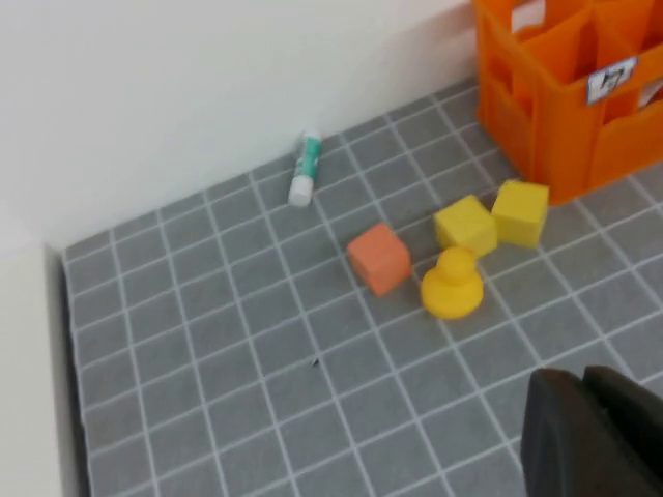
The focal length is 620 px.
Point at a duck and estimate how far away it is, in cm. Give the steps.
Position in the image: (452, 285)
Opposite edges: (452, 246), (452, 319)
Size in the image = 319 - 246 = 73 px
True size ~ 5.6 cm
Distance = focal length * true size / size in the image = 620 * 5.6 / 73 = 47.6 cm
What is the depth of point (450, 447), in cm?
43.8
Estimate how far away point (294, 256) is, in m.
0.56
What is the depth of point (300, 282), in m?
0.54
